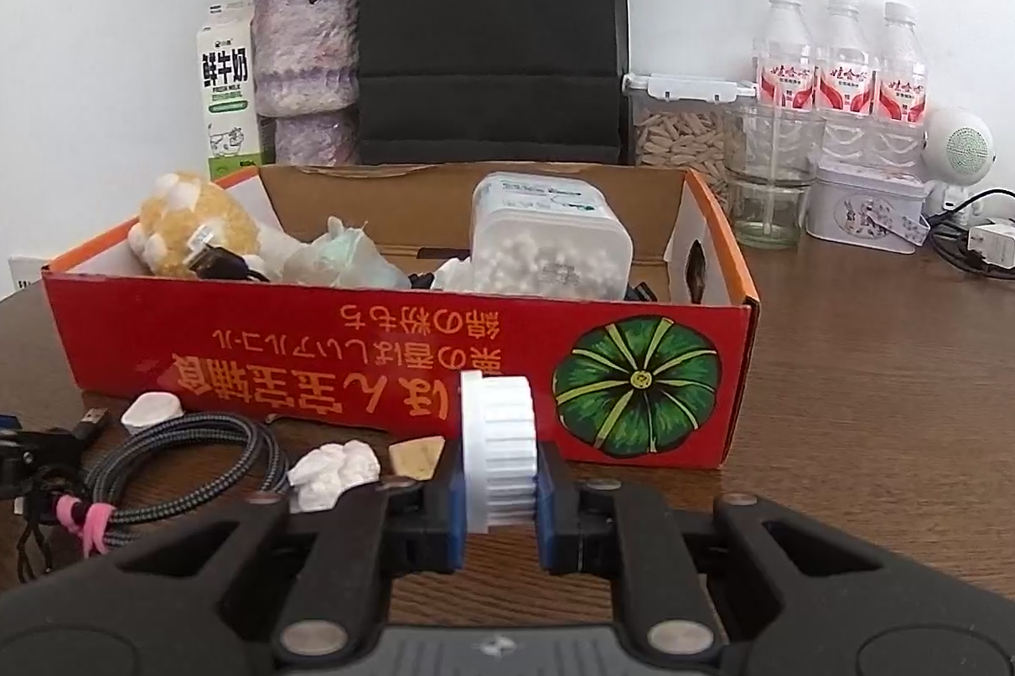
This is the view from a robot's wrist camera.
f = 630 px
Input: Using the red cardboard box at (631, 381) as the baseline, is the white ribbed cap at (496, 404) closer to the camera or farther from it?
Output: closer
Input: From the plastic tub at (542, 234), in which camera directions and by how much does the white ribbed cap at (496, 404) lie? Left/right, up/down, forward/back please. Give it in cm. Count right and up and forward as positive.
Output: -1.7, -4.8, -12.1
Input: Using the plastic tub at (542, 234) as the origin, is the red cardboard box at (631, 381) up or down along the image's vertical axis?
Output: down
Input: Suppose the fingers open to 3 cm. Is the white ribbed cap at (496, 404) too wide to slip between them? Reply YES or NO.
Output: NO
